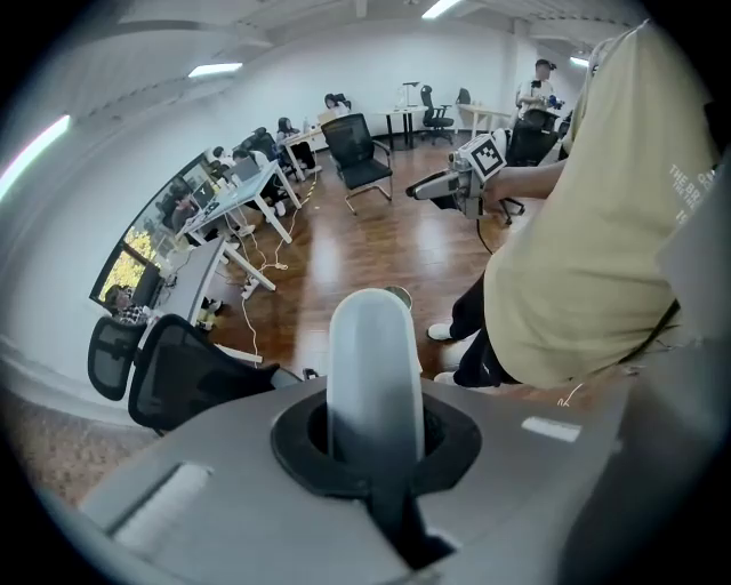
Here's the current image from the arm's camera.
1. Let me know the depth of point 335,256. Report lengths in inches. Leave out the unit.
66.0
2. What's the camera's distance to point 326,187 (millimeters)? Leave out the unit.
2425
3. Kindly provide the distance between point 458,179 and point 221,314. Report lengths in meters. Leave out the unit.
2.365
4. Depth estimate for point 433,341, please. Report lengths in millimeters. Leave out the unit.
1142
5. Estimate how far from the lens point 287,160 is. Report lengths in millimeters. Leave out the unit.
2477
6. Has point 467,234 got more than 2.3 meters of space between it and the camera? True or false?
false
